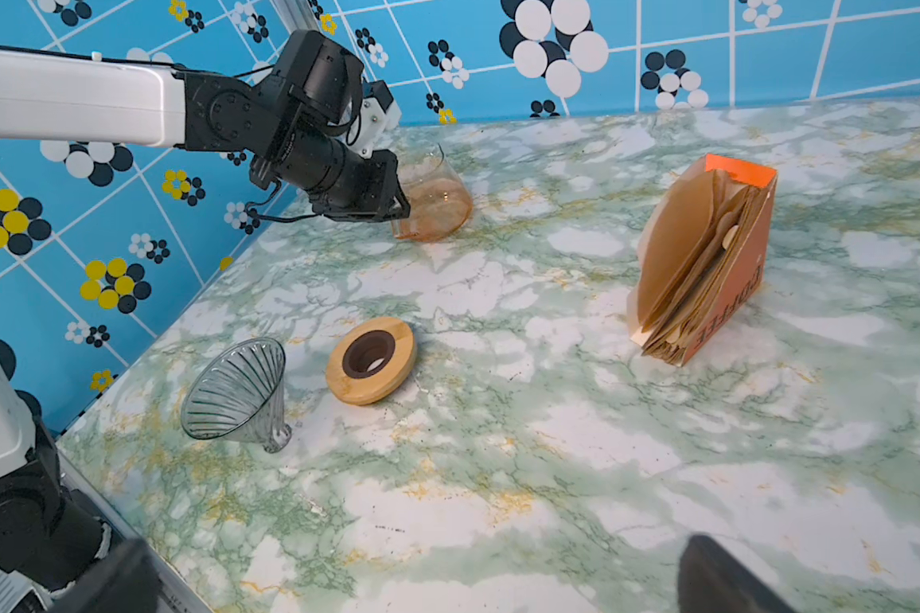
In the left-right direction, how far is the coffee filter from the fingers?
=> 213 mm right
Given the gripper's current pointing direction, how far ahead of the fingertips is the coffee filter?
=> roughly 314 mm
